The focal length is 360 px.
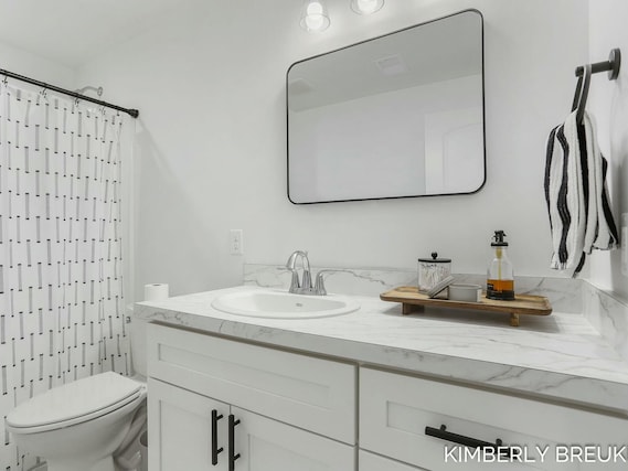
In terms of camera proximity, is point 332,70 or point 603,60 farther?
point 332,70

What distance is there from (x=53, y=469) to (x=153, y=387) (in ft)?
2.14

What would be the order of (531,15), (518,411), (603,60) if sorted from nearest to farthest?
1. (518,411)
2. (603,60)
3. (531,15)

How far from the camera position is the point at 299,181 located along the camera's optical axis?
59.7 inches

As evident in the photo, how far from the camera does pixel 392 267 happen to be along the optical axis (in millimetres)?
1312

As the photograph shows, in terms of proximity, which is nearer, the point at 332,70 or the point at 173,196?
the point at 332,70

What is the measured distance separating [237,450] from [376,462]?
41 centimetres

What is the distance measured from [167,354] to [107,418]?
52cm

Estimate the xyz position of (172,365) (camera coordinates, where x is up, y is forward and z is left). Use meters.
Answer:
(-0.40, 1.10, 0.44)

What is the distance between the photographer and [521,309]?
874 millimetres

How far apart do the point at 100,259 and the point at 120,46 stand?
1354 mm

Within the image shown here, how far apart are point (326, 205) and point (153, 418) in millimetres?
966

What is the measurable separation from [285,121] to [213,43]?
0.64 metres

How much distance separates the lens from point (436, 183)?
1.23 m

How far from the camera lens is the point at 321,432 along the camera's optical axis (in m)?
0.82

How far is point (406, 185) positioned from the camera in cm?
128

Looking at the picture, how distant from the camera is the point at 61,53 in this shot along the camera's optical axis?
231cm

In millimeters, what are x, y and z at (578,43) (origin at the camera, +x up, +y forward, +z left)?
(558, 1045, -770)

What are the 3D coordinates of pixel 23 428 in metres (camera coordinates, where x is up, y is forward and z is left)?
(-0.68, 1.23, 1.02)

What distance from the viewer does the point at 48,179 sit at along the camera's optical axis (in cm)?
166

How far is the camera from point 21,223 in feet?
5.10

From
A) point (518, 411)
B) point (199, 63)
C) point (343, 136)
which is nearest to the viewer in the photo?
point (518, 411)
